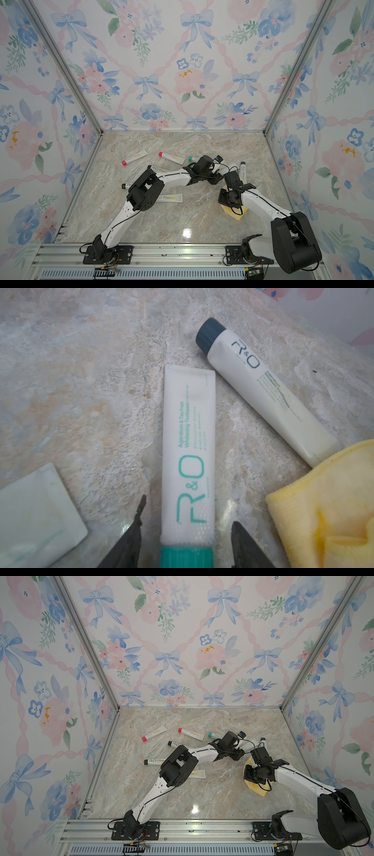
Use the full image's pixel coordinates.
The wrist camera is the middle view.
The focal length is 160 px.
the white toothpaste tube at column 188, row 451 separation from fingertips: 4 cm.
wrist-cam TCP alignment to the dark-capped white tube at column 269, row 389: 7 cm right and 6 cm up.
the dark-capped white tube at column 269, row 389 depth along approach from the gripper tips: 8 cm.
